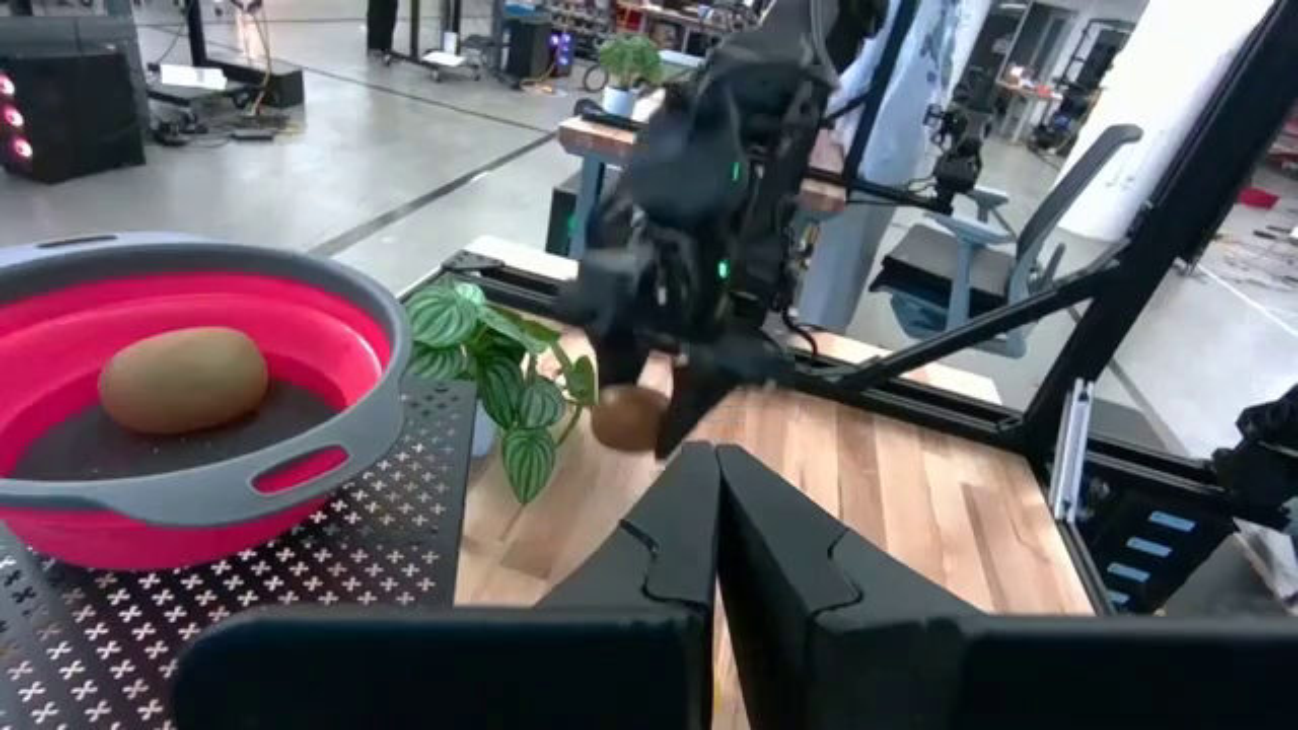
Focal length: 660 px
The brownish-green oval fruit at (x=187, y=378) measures 4.9 centimeters across.
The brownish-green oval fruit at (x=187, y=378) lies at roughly 31.8 centimeters from the camera.
